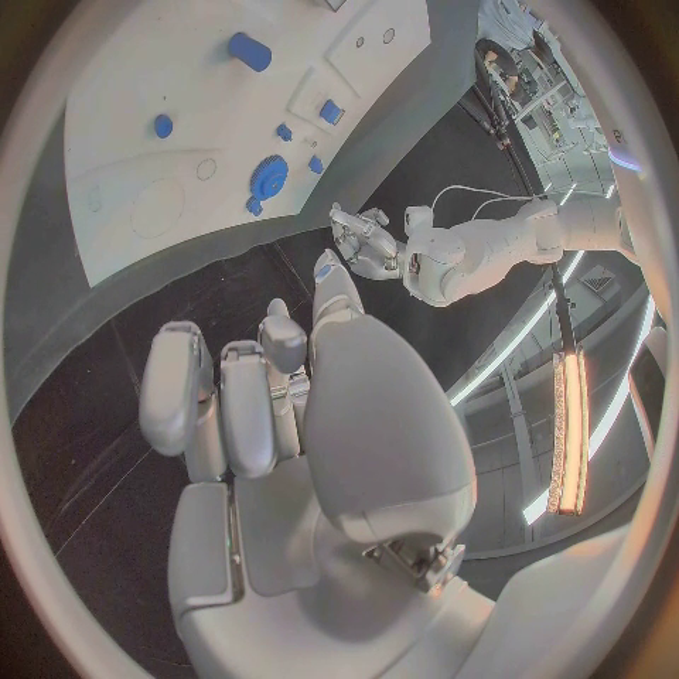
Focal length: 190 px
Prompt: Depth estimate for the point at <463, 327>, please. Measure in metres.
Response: about 1.017m

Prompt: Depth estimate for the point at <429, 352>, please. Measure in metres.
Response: about 1.096m

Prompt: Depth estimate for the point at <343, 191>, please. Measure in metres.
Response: about 0.480m

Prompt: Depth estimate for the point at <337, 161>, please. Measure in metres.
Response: about 0.332m

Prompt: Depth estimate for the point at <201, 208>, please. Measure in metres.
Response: about 0.183m

